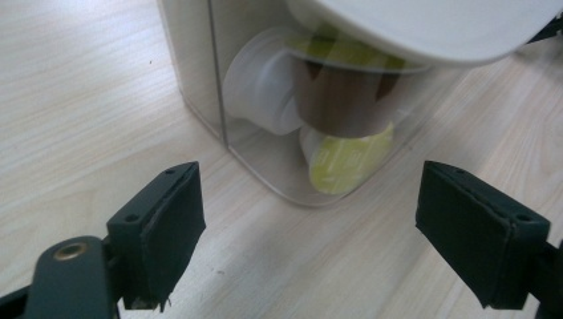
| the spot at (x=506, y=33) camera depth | 8.1 centimetres |
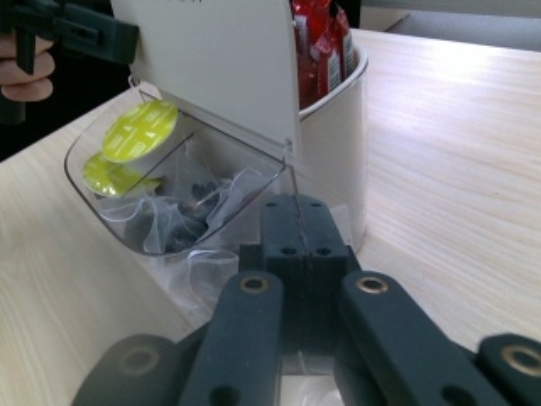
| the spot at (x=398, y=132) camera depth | 35.3 centimetres |
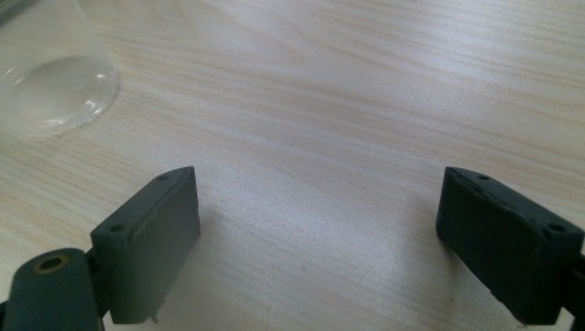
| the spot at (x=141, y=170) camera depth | 12.6 centimetres |
